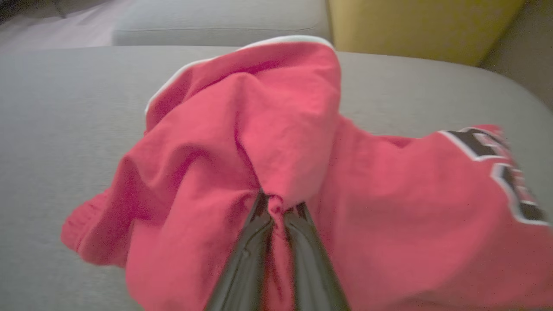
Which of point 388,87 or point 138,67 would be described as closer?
point 388,87

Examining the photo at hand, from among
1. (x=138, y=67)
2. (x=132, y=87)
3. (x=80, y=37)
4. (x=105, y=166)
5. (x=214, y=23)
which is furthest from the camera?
(x=80, y=37)

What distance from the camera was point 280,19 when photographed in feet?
1.581

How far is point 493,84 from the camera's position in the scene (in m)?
0.313

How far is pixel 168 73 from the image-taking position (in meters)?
0.295

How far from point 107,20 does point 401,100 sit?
1936mm

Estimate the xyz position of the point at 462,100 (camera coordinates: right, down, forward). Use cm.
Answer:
(24.5, -9.6, 27.2)

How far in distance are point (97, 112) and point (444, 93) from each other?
0.443 metres

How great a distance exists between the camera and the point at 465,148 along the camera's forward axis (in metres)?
0.141

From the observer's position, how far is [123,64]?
0.319 metres

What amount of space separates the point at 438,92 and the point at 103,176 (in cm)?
40.7

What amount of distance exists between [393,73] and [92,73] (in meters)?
0.449

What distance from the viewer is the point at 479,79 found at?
1.042 feet

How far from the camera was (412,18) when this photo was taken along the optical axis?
36.7 centimetres

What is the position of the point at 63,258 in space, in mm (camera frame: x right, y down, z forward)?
(-169, 68, 161)

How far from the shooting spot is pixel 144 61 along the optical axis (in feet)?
1.058

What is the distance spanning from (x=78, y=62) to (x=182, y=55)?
6.94 inches

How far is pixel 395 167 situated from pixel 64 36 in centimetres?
200.2

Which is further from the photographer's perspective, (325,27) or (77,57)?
(325,27)

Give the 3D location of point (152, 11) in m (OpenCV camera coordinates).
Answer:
(-0.305, -0.398, 0.507)

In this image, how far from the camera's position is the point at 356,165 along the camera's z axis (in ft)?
0.517

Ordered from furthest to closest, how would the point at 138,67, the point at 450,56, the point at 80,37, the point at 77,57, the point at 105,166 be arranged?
the point at 80,37 > the point at 450,56 > the point at 77,57 > the point at 138,67 > the point at 105,166

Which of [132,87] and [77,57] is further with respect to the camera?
[77,57]
